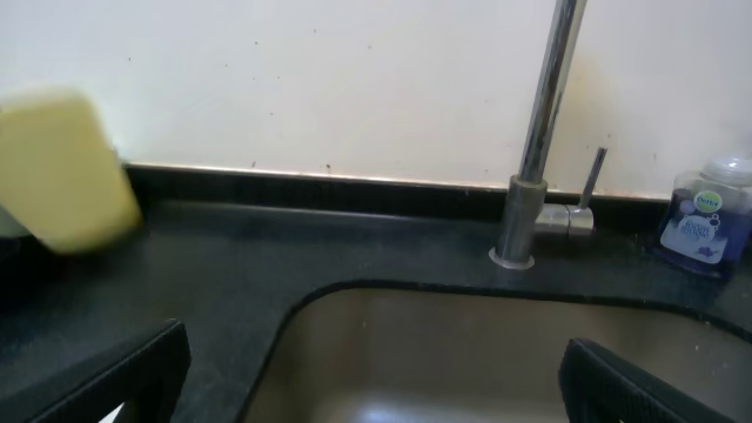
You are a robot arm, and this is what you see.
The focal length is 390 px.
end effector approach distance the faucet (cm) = 28.7
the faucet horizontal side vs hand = right
